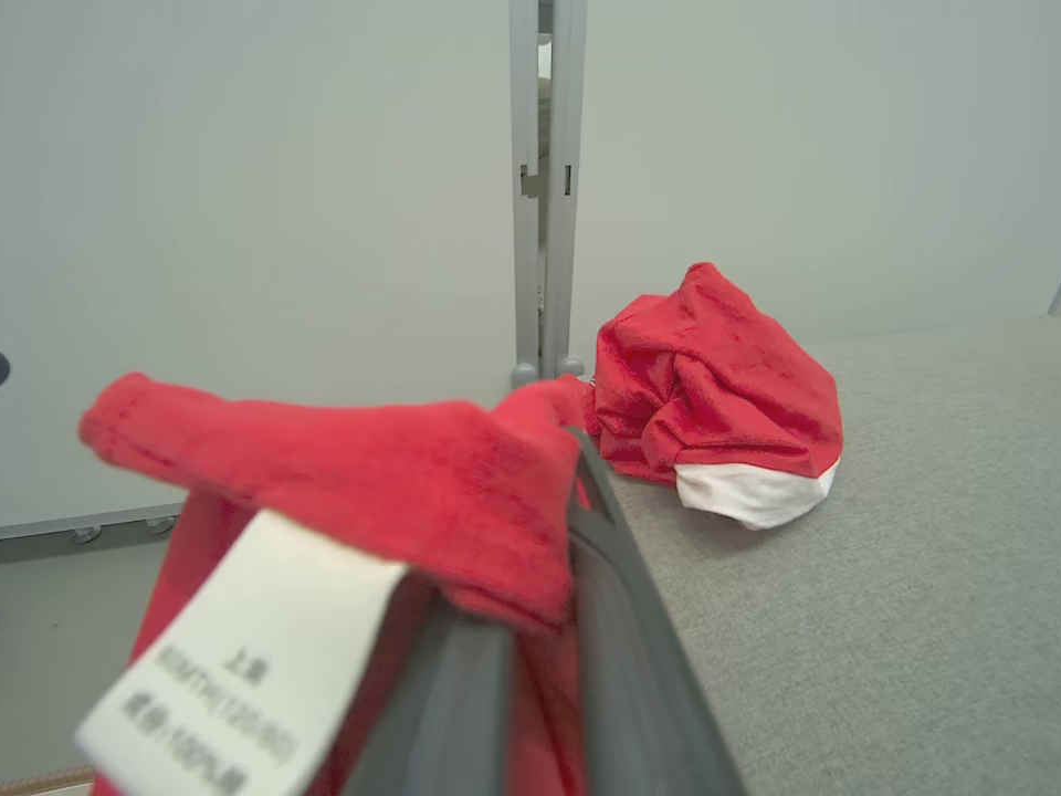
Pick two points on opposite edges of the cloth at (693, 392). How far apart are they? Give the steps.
True size ≈ 15.6 cm
Endpoints: (616, 315), (809, 508)
Size in the image = √((809 − 616)² + (508 − 315)²) = 273 px
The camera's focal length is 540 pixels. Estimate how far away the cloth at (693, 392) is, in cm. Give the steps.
Depth = focal length × true size / size in the image = 540 × 15.6 / 273 = 30.9 cm
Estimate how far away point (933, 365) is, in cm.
46.3
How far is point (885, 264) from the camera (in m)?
0.84
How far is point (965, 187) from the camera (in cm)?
80.0
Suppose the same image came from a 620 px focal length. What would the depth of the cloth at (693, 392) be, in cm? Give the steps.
Depth = focal length × true size / size in the image = 620 × 15.6 / 273 = 35.4 cm
